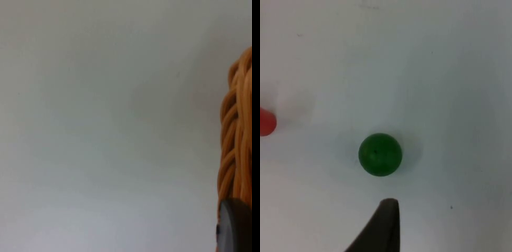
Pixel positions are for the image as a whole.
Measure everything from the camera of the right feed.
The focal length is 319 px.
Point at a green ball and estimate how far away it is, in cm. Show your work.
Location: (380, 153)
Opposite edges: (364, 139), (395, 169)
Apparent size = sqrt((395 - 364)^2 + (169 - 139)^2) = 43 px
Real size ≈ 4.4 cm
Depth = focal length * real size / apparent size = 319 * 4.4 / 43 = 32.6 cm
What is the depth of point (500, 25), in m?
0.384
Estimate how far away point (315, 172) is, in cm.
35.2
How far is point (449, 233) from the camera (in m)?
0.333
